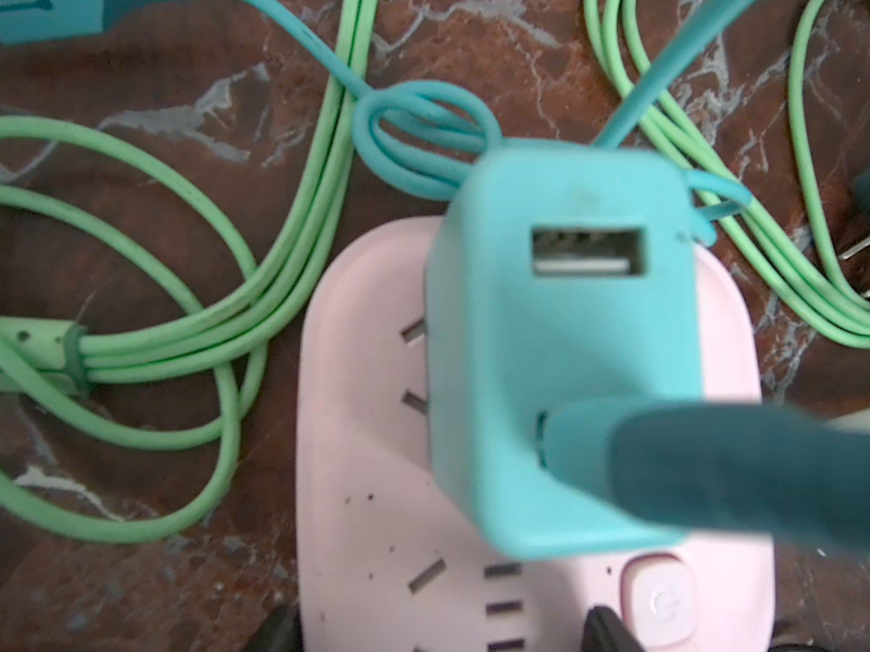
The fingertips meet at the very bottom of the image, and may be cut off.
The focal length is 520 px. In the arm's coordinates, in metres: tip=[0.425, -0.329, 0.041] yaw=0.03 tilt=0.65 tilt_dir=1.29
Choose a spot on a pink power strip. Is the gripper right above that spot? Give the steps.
Pink power strip: pixel (440, 628)
Going straight down, the gripper lands at: (440, 643)
Gap right in the image ≈ 0.000 m
Gap up in the image ≈ 0.003 m
Image right, in the arm's axes = (cos(yaw), sin(yaw)) = (cos(0.03), sin(0.03)) = (1.000, 0.030)
Image up, in the arm's axes = (-sin(yaw), cos(yaw)) = (-0.030, 1.000)
Move = gap right × image right + gap up × image up = 0.000 × (1.000, 0.030) + 0.003 × (-0.030, 1.000) = (0.000, 0.003) m
New position = tip + move = (0.425, -0.329) + (0.000, 0.003) = (0.425, -0.326) m
Distance to move = √(0.000² + 0.003²) = 0.003 m
Lined up (within 0.02 m)? 0.003 < 0.02, so yes
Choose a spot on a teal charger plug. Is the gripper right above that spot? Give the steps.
Teal charger plug: pixel (564, 319)
Going straight down, the gripper lands at: (440, 643)
Gap right in the image ≈ 0.001 m
Gap up in the image ≈ 0.046 m
Image right, in the arm's axes = (cos(yaw), sin(yaw)) = (cos(0.03), sin(0.03)) = (1.000, 0.030)
Image up, in the arm's axes = (-sin(yaw), cos(yaw)) = (-0.030, 1.000)
Move = gap right × image right + gap up × image up = 0.001 × (1.000, 0.030) + 0.046 × (-0.030, 1.000) = (0.000, 0.046) m
New position = tip + move = (0.425, -0.329) + (0.000, 0.046) = (0.425, -0.283) m
Distance to move = √(0.000² + 0.046²) = 0.046 m
Lined up (within 0.02 m)? 0.046 ≥ 0.02, so no
